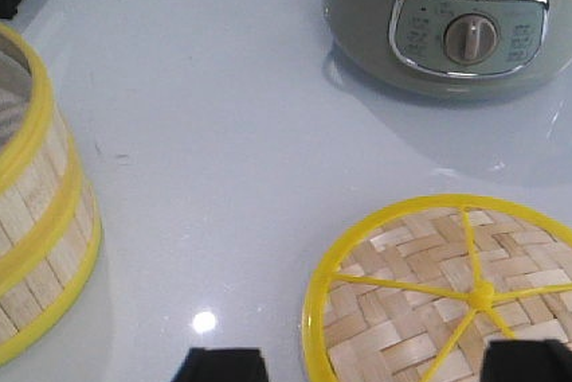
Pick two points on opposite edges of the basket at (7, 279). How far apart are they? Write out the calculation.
Physical size ≈ 19.4 cm
Edge pixels: (17, 35), (17, 354)
Size in pixels = 354 - 35 = 319 px
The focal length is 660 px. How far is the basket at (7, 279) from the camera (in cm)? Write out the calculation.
Distance = focal length × physical size / size in pixels = 660 × 19.4 / 319 = 40.1 cm
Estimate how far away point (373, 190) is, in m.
0.511
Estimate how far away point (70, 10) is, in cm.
64.2
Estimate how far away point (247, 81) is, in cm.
58.8
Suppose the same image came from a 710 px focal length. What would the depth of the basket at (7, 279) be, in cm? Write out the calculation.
Distance = focal length × physical size / size in pixels = 710 × 19.4 / 319 = 43.2 cm
